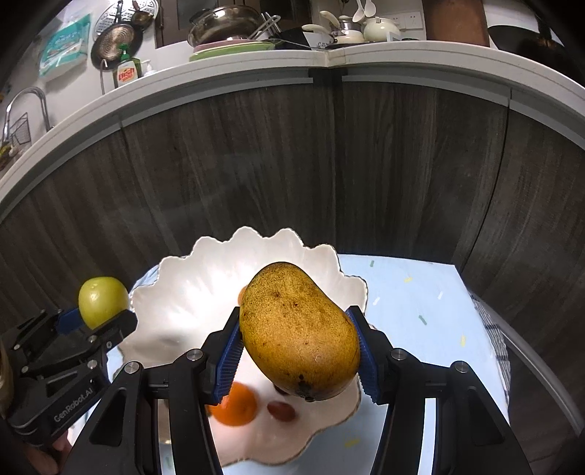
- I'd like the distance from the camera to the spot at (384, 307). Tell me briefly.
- Estimated at 26.7 centimeters.
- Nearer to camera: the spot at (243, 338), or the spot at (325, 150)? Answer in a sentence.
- The spot at (243, 338) is closest.
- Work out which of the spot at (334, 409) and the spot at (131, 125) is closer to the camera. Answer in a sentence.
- That's the spot at (334, 409).
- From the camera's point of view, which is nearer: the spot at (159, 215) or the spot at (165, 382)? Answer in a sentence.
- The spot at (165, 382) sits closer.
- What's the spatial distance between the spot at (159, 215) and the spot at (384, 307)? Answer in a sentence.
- They're about 43.3 centimeters apart.
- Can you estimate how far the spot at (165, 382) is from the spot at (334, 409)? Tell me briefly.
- About 13.9 centimeters, straight-line.
